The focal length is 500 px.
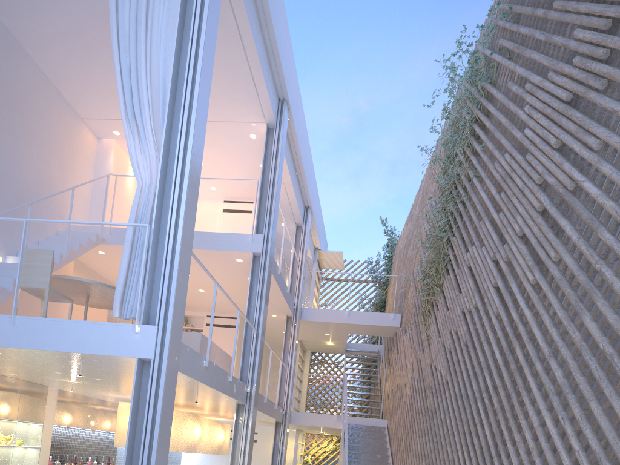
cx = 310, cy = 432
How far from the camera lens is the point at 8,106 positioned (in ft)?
12.2

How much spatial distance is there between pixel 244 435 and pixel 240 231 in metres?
2.81

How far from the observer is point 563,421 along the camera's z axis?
5.88 feet

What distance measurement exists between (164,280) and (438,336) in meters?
2.26

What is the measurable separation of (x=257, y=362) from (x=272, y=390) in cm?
385

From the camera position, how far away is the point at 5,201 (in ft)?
12.4

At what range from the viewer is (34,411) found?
14.2ft

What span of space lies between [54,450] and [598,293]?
4.76 metres

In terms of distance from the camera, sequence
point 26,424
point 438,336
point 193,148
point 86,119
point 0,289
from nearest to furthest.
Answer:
point 193,148 → point 0,289 → point 438,336 → point 26,424 → point 86,119

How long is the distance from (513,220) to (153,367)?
1.94m

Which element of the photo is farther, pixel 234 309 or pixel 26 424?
pixel 234 309

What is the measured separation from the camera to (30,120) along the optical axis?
13.0 feet

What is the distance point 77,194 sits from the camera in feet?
15.2

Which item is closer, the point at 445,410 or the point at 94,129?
the point at 445,410

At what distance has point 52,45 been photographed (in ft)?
12.4

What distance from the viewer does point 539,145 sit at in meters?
2.26

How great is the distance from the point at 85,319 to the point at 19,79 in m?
2.23

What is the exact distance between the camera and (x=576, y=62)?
1971 millimetres

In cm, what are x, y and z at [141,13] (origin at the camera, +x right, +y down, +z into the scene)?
(-91, -227, 270)

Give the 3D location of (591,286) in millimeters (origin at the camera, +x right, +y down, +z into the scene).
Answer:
(961, -501, 1702)

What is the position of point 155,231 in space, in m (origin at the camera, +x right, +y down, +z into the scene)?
(-0.77, -1.01, 2.49)

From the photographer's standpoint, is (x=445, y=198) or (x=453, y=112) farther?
(x=453, y=112)

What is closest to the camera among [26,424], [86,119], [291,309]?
[26,424]
